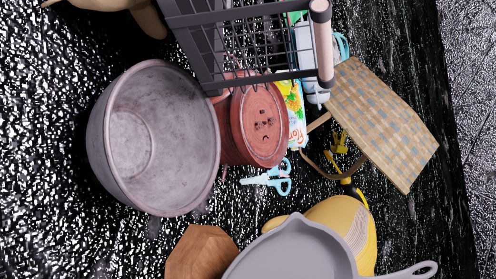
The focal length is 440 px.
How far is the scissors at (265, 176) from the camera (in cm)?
65.0
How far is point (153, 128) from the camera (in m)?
0.384
